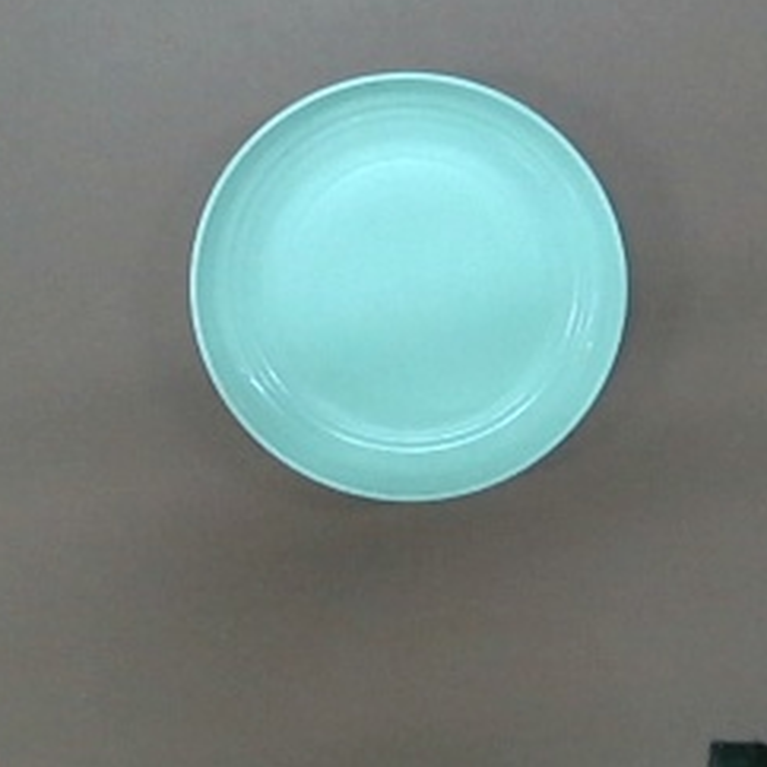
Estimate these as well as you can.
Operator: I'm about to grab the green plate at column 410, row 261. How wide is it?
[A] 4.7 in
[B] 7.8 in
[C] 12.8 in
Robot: [B]
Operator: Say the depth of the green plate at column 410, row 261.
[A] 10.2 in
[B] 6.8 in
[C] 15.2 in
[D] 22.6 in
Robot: [D]
